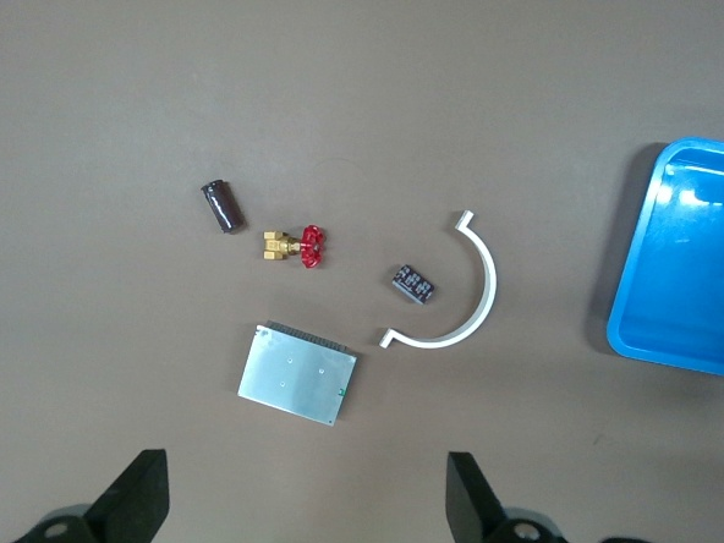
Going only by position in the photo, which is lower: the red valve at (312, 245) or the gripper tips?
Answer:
the gripper tips
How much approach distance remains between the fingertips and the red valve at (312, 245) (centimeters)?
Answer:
41.1
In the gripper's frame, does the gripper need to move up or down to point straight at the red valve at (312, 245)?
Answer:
up
